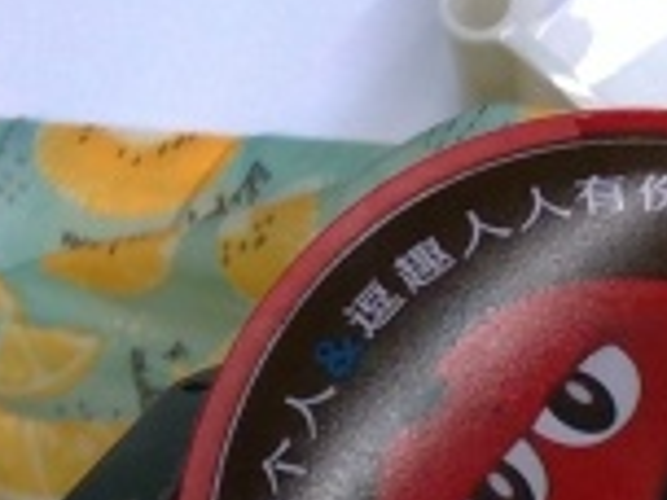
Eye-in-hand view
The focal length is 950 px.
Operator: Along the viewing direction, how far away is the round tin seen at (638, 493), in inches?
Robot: 2.5 inches
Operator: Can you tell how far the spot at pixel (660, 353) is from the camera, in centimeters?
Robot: 6.6 centimeters
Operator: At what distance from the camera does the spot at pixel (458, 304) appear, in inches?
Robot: 2.8 inches
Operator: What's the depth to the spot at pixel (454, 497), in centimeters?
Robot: 6.7 centimeters
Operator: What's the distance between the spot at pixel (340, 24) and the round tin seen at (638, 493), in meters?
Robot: 0.194 meters
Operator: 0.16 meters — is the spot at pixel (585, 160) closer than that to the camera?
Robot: yes
